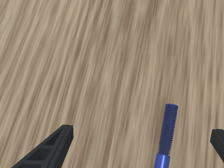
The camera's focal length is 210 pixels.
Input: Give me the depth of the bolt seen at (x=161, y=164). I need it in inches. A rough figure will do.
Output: 4 inches
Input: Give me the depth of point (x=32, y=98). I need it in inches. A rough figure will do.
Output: 5 inches
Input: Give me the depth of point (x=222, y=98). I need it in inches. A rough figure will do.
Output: 5 inches
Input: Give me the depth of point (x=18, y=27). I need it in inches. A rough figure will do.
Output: 6 inches
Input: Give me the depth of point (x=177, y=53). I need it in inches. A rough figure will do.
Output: 6 inches
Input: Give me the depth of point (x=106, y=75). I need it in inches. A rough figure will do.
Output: 5 inches
